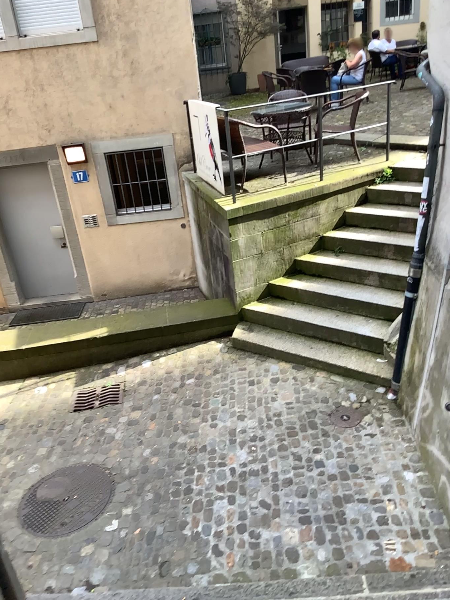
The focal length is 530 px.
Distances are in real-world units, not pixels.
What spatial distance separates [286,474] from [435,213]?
7.20ft

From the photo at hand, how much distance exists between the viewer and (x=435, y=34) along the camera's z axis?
3640 millimetres

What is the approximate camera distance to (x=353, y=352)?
499 cm

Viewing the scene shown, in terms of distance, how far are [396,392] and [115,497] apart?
2431mm

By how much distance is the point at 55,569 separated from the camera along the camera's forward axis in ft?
11.3

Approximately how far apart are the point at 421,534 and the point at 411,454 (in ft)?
2.26

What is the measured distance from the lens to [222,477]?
4004mm

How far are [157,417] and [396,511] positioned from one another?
2222 mm

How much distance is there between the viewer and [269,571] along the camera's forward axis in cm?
322

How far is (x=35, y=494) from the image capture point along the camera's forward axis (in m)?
4.12

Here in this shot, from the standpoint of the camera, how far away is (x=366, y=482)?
3.75 meters

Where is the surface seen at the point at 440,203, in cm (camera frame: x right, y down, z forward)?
(150, -67, 367)

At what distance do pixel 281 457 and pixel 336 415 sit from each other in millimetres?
660

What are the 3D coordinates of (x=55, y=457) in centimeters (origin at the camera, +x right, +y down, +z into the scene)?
(-143, 133, 448)

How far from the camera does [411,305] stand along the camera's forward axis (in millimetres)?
4201

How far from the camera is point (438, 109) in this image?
3.65 m

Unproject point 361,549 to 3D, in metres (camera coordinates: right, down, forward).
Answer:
(0.84, 1.54, 3.27)

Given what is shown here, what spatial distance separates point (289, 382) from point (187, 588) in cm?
223
